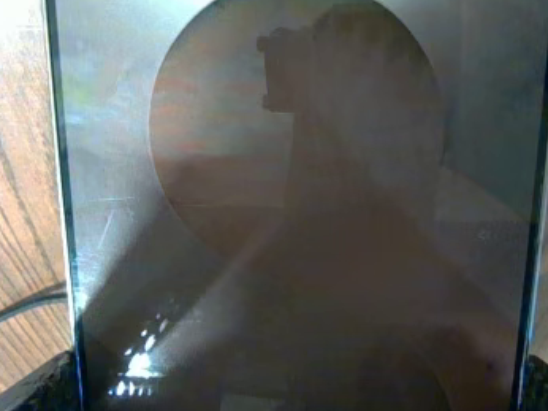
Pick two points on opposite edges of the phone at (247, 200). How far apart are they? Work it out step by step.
True size ~ 7.5 cm
Endpoints: (64, 200), (542, 200)
Size in pixels = 542 - 64 = 478 px
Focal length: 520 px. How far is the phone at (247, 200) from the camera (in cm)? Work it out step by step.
Depth = focal length * true size / size in pixels = 520 * 7.5 / 478 = 8.2 cm
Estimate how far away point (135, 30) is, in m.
0.07
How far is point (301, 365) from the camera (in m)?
0.09
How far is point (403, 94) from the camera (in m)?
0.08
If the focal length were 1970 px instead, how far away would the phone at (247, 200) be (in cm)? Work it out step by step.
Depth = focal length * true size / size in pixels = 1970 * 7.5 / 478 = 30.9 cm
